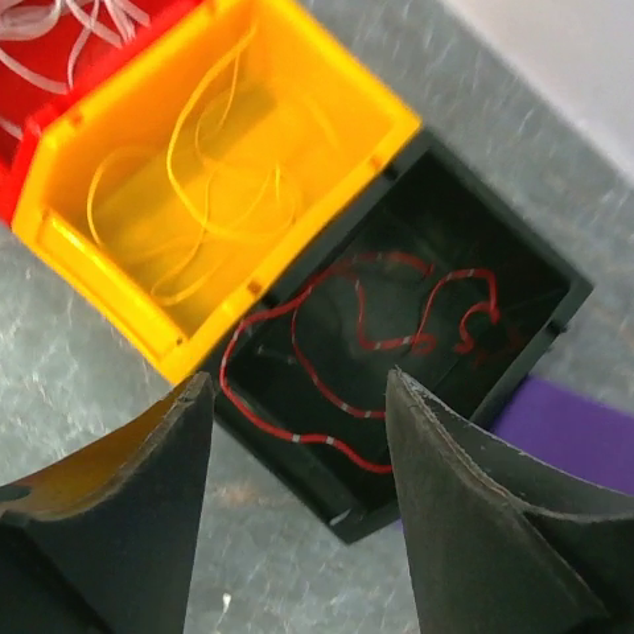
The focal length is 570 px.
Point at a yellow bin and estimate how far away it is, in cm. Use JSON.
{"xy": [210, 157], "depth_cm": 34.8}
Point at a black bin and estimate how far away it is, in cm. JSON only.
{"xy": [424, 214], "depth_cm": 33.7}
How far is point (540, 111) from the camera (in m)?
0.395
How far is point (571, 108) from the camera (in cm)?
39.4
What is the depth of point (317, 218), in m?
0.273
